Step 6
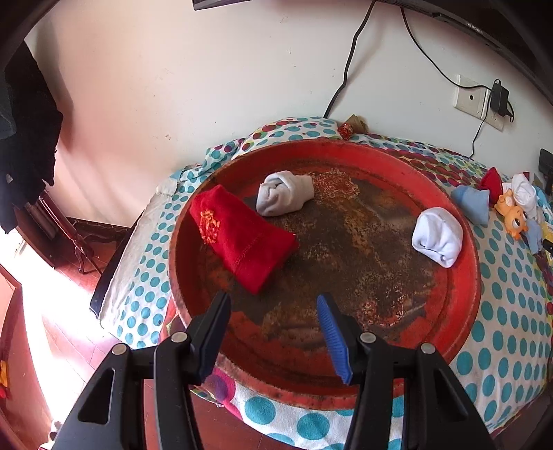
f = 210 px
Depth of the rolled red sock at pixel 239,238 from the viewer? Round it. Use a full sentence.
From the viewpoint of this photo, the rolled red sock at pixel 239,238 is 0.17 m away.
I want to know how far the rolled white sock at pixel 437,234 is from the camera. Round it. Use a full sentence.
The rolled white sock at pixel 437,234 has a depth from the camera of 0.16 m.
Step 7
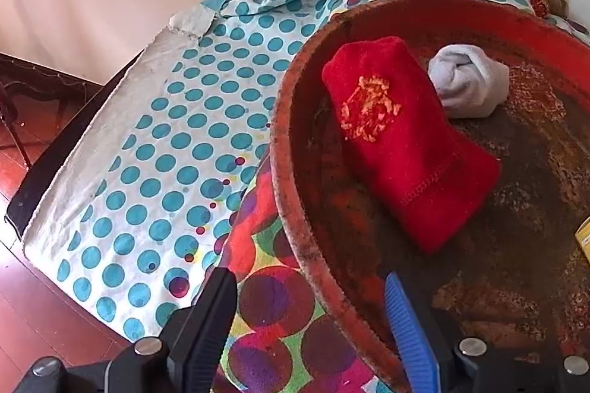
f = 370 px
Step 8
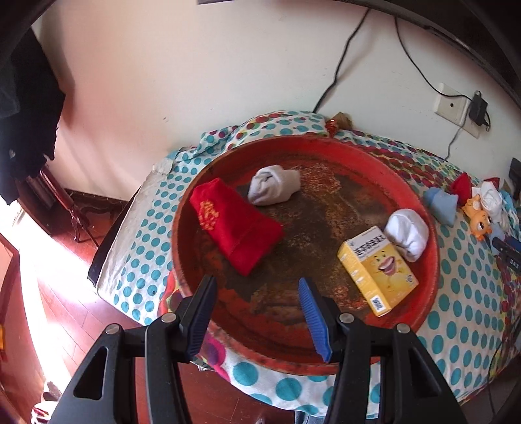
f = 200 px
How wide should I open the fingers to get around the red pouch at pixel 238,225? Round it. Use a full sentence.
The breadth of the red pouch at pixel 238,225 is about 0.05 m.
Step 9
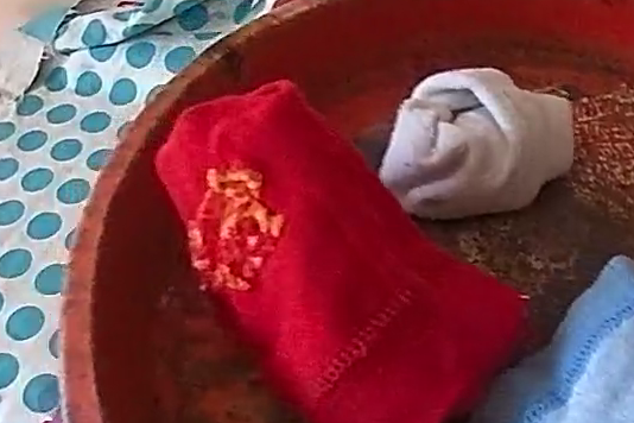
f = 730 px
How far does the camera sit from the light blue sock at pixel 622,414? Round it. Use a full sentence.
The camera is separated from the light blue sock at pixel 622,414 by 0.15 m.
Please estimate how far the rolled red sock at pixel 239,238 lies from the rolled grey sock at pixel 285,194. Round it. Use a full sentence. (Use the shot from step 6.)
Between the rolled red sock at pixel 239,238 and the rolled grey sock at pixel 285,194, the distance is 0.08 m.
